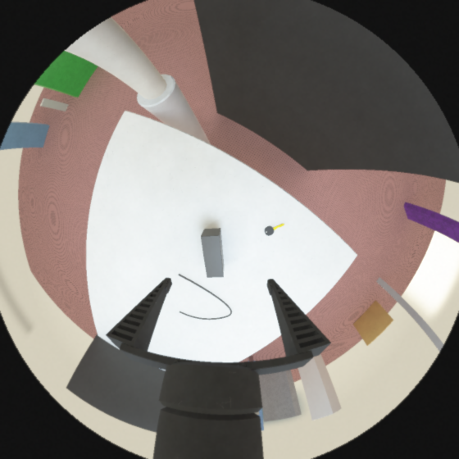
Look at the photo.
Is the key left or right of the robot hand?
right
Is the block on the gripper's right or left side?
left
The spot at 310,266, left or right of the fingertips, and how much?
right by 216 millimetres
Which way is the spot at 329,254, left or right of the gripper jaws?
right
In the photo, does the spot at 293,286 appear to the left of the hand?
no
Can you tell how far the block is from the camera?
274 millimetres
